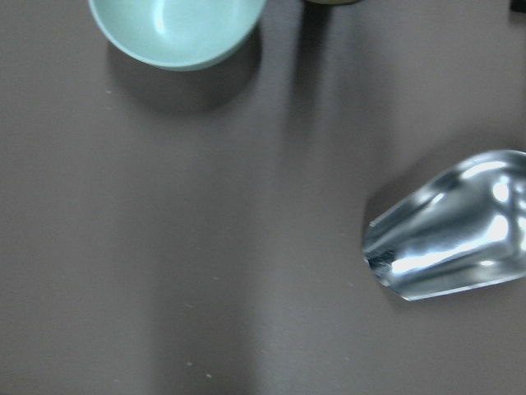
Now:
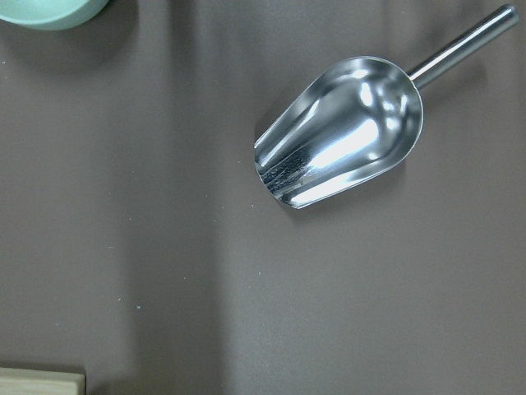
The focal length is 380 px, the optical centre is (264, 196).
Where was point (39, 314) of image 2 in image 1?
[56, 355]
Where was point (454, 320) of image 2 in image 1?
out of view
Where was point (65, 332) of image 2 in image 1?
[82, 378]
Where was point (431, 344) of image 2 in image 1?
out of view
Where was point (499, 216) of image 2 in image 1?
out of view
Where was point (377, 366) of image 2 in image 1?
out of view
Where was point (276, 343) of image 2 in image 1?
out of view
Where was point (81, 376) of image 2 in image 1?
out of view
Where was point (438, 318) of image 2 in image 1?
out of view
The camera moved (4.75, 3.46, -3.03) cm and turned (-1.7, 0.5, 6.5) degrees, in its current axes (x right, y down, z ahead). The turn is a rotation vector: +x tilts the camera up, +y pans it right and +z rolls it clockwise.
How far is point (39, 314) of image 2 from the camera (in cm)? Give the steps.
Same point in image 1: (56, 355)
Lens distortion: small
Without the rotation = (56, 355) rotated by (1.7, -0.5, -6.5) degrees = (73, 365)
Disparity in y = 365 - 314 = 51 px
Pixels from centre = 365 - 196 = 169 px
Depth = (focal length * move down - pixels from centre * move ahead) / disparity = (380 * 3.46 - 169 * (-3.03)) / 51 = (1314.8 - (-512.07)) / 51 = 1826.87 / 51 = 35.8 cm
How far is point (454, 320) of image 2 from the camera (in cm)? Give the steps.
Same point in image 1: out of view, so can't triangulate
Depth by eye ≈ 35.3 cm
